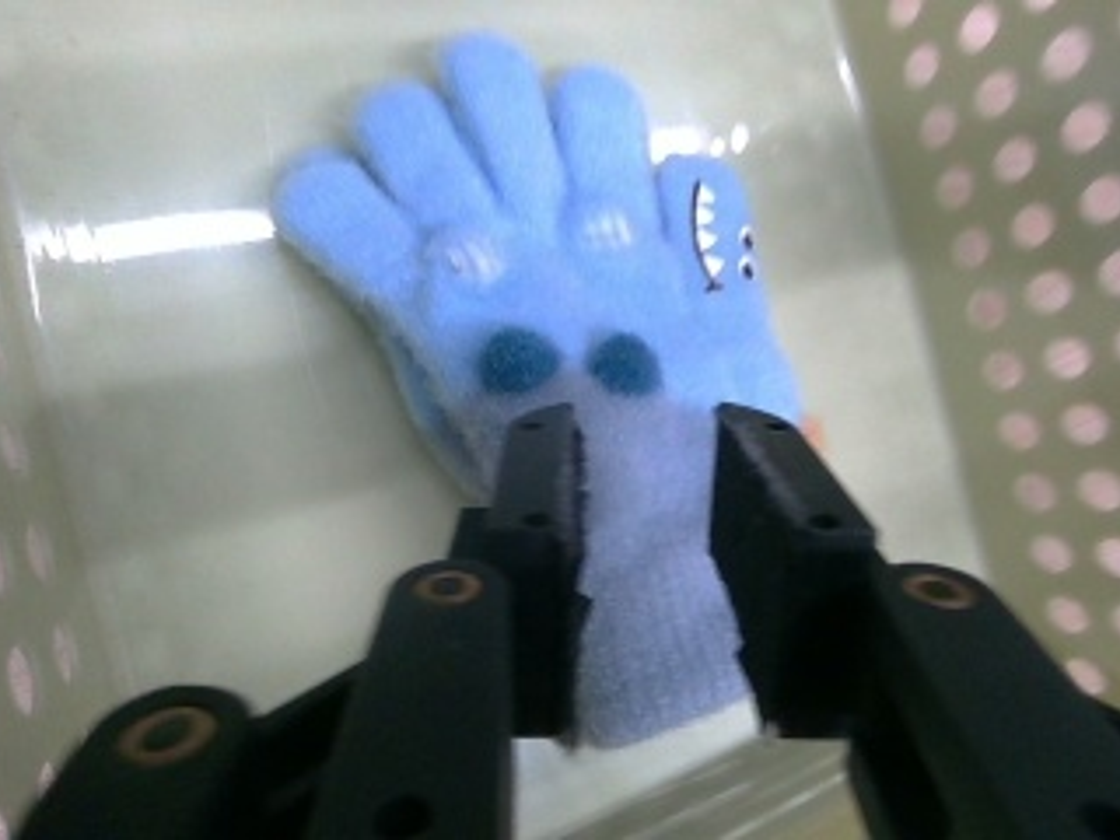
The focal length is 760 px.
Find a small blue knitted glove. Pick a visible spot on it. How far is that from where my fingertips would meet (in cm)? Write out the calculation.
Where the fingertips would meet: pixel (646, 470), depth ~ 11.4 cm
Small blue knitted glove: pixel (540, 264), depth ~ 13.9 cm
Forward = object depth - fingertip depth = 13.9 - 11.4 = 2.5 cm
Right of the fingertips ~ -1.7 cm
Down from the fingertips ~ -3.6 cm
Total distance = sqrt(forward**2 + right**2 + down**2) = sqrt(2.5**2 + (-1.7)**2 + (-3.6)**2) = 4.7 cm
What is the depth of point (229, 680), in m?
0.134
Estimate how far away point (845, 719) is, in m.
0.078
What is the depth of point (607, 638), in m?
0.125
